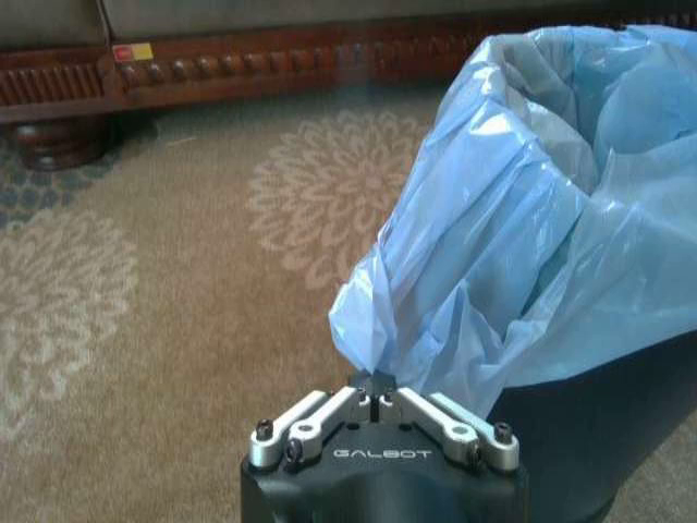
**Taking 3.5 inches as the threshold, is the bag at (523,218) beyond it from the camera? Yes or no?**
Yes.

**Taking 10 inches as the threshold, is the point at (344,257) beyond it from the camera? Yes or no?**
Yes.

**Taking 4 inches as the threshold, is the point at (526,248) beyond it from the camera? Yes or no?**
Yes.

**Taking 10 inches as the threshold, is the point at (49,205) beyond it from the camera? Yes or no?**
Yes.

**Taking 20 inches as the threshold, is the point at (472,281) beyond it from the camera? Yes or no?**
No.

